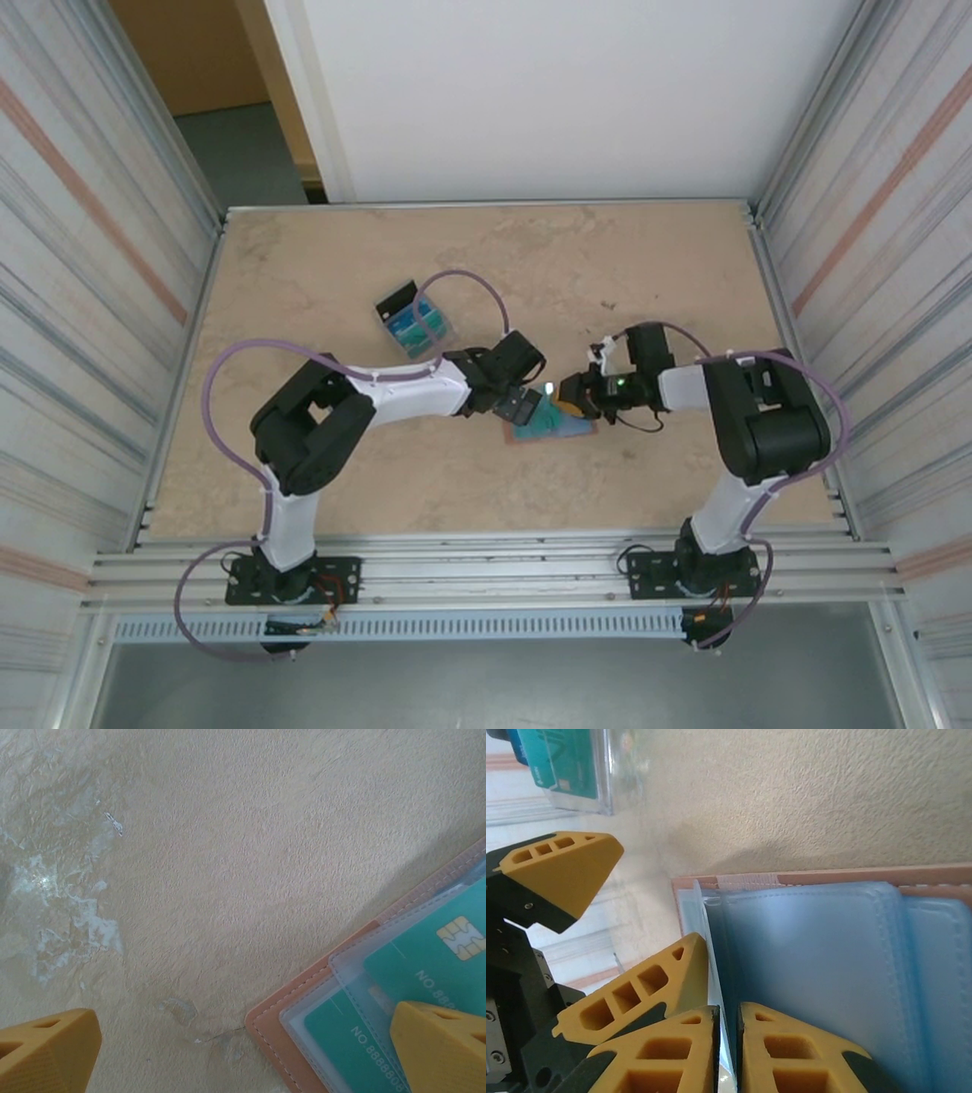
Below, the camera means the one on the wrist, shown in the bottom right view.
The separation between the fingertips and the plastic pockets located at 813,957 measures 0.04 meters.
